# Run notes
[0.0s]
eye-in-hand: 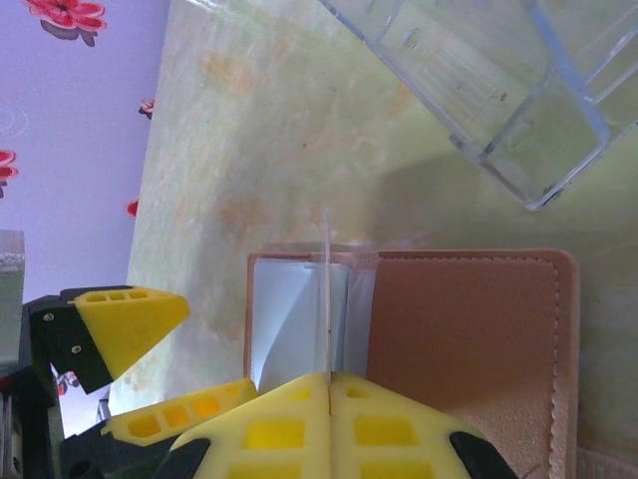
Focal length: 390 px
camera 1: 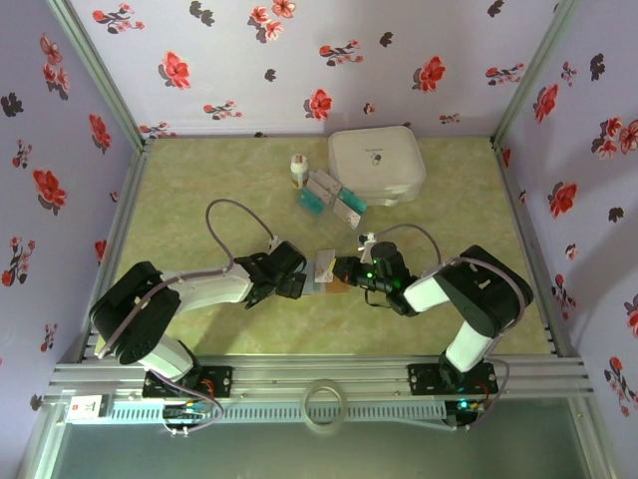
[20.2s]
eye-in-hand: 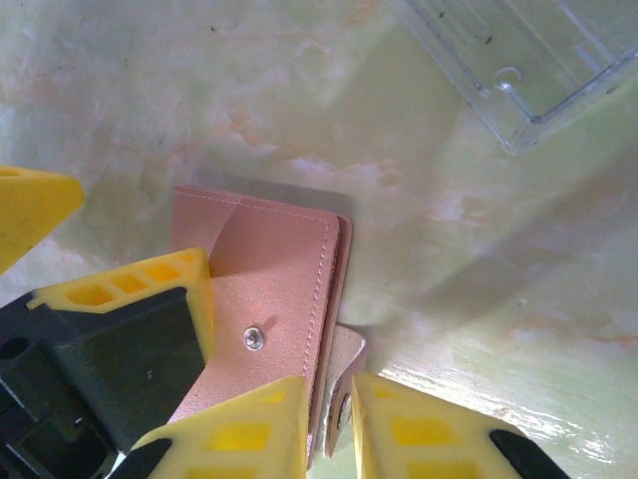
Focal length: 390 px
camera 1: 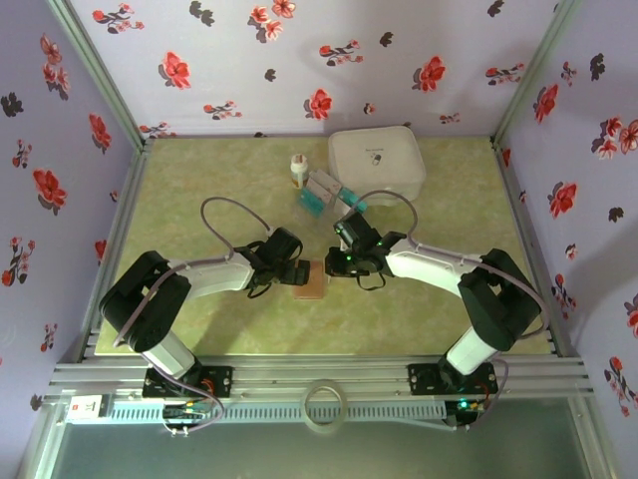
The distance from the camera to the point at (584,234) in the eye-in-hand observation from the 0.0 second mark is 9 centimeters.
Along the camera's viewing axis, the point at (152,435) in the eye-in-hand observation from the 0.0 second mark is 14 centimeters out.
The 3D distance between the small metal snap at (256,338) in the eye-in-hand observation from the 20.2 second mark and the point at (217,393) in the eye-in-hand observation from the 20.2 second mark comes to 4 centimeters.
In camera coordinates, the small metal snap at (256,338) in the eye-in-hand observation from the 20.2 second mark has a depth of 16 centimeters.
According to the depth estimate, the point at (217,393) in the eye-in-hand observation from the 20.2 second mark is 17 centimeters from the camera.
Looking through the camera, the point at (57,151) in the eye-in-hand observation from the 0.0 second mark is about 60 centimeters away.
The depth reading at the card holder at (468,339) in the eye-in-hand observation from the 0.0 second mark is 9 centimeters.
